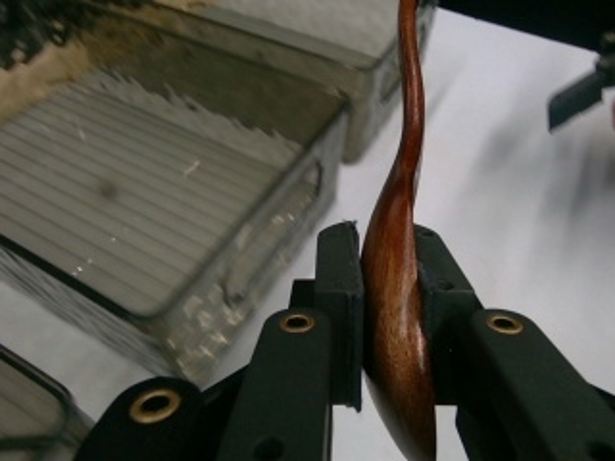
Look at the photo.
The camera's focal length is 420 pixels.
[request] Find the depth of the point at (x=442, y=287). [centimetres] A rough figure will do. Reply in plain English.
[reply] The distance between the lens and the point at (x=442, y=287) is 8 centimetres.
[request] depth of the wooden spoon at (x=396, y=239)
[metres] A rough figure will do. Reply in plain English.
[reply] Along the camera's viewing axis, the wooden spoon at (x=396, y=239) is 0.09 metres out.
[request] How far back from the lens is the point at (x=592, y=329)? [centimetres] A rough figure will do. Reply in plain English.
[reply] The distance from the camera to the point at (x=592, y=329) is 22 centimetres.
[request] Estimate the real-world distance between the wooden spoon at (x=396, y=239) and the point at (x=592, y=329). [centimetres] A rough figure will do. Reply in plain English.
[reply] Going straight from the wooden spoon at (x=396, y=239) to the point at (x=592, y=329) covers 20 centimetres.
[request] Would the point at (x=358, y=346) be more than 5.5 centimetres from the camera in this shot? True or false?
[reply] true
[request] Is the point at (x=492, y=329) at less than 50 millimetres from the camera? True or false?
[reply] false
